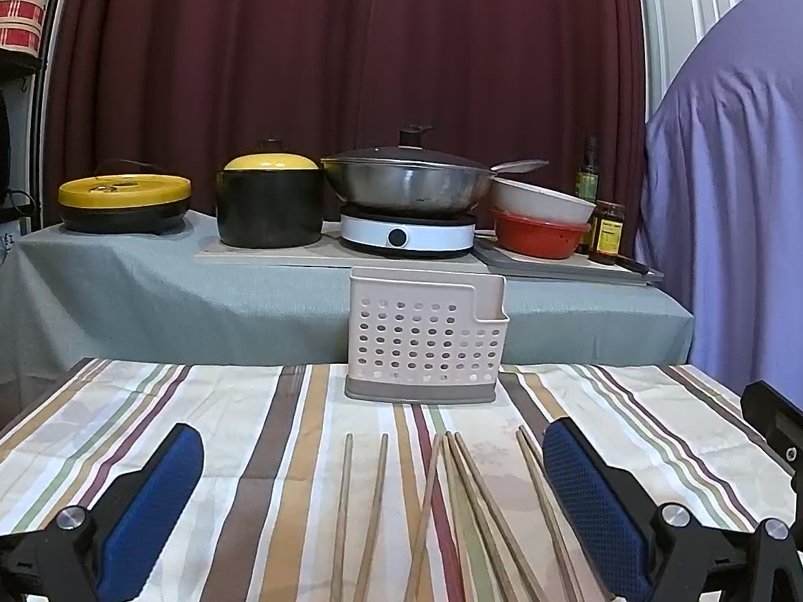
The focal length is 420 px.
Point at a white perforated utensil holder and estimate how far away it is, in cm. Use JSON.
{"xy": [426, 335], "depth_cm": 46.6}
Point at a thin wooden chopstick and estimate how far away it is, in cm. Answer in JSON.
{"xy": [376, 506], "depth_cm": 31.9}
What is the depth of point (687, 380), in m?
0.545
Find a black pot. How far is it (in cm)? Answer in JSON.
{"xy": [265, 195], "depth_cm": 70.5}
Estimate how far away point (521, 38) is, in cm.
95.8
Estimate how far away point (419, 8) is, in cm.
91.7
